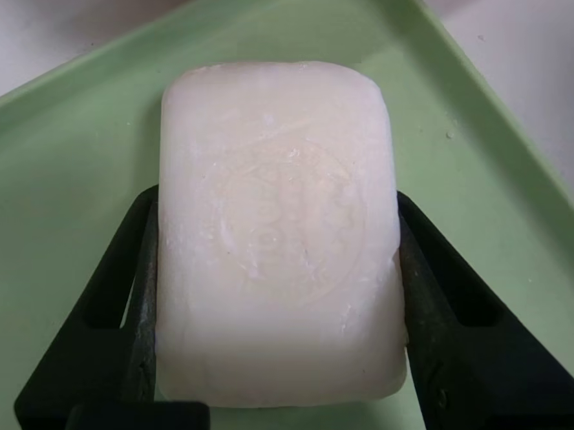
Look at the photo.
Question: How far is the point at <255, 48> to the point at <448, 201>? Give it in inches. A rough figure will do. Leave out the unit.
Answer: 3

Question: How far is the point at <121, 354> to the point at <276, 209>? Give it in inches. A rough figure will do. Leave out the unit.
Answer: 2

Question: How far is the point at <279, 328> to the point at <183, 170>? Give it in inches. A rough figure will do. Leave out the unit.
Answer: 2

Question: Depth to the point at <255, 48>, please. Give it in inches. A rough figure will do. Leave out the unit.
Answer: 5

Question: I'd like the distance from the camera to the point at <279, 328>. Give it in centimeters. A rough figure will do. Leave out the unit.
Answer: 10

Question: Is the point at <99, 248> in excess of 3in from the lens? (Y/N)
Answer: Y.

